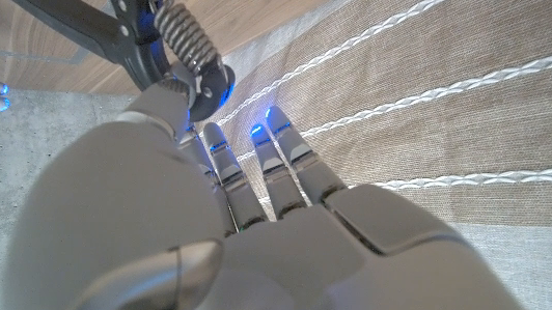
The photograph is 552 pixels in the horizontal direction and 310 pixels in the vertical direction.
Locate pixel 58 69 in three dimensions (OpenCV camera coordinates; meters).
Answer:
(-0.456, -0.164, 0.446)

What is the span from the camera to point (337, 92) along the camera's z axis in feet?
1.331

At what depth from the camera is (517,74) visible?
0.286m

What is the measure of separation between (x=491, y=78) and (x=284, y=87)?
0.282 meters

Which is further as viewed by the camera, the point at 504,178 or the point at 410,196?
the point at 410,196

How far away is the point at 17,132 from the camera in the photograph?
50.4cm

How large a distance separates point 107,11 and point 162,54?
0.939ft

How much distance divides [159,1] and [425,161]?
0.359 metres

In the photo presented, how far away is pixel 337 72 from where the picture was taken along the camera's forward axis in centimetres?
40.2

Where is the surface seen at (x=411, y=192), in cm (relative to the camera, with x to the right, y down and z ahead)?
(19.2, 5.0, 35.6)

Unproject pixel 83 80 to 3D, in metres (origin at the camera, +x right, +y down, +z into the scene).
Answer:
(-0.471, -0.168, 0.526)

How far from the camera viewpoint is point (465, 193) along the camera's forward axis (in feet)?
1.051

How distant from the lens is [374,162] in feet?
1.248

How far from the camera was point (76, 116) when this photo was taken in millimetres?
601

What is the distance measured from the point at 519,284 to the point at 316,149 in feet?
0.957

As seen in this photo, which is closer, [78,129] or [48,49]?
[48,49]

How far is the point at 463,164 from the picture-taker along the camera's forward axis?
12.56 inches

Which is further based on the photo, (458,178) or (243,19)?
(243,19)

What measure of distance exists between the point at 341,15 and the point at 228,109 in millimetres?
305

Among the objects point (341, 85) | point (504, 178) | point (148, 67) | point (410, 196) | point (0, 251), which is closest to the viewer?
point (148, 67)

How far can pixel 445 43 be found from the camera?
1.048 ft

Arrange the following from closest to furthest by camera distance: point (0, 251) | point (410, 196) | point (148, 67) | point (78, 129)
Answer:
point (148, 67) → point (410, 196) → point (0, 251) → point (78, 129)
